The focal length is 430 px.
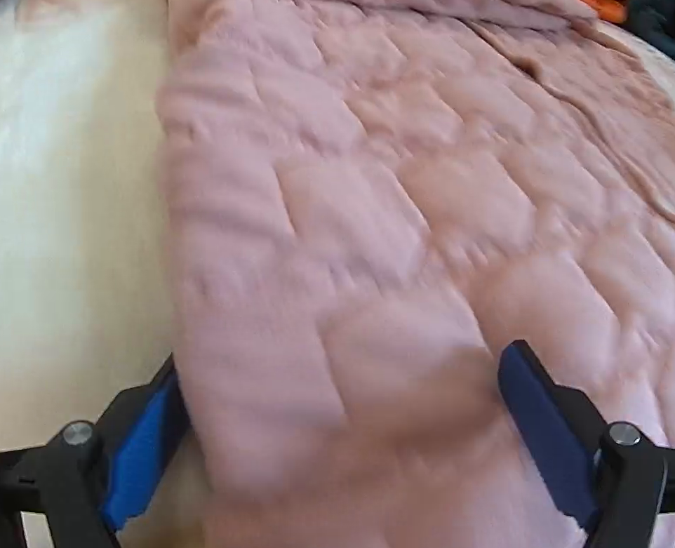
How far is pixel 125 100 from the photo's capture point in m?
0.160

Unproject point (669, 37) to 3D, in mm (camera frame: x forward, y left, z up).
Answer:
(457, -526, 358)

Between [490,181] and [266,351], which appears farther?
[490,181]

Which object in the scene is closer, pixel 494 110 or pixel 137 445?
pixel 137 445

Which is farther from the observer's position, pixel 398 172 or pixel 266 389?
pixel 398 172

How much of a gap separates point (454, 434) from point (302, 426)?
38 millimetres

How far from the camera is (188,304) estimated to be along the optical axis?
0.329 feet

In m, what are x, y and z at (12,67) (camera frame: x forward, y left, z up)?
(0.159, 0.171, 0.101)

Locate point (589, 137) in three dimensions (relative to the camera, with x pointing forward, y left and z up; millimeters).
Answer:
(197, -136, 71)

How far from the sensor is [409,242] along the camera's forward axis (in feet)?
0.438

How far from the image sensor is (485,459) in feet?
0.321

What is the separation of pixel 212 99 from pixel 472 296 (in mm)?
109

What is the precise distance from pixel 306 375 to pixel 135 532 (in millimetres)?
61

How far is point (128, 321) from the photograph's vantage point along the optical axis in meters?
0.115

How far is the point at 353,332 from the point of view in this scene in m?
0.112

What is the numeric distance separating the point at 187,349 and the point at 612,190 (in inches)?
7.44

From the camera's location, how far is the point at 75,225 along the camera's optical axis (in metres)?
0.126

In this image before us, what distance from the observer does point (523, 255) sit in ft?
0.458

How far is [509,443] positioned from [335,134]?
0.117 metres

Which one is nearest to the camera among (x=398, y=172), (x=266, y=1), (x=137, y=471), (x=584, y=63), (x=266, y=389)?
(x=137, y=471)

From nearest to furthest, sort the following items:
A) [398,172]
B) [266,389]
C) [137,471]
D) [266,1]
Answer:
[137,471] → [266,389] → [398,172] → [266,1]

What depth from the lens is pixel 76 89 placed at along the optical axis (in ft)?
0.521

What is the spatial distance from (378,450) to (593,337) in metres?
0.080
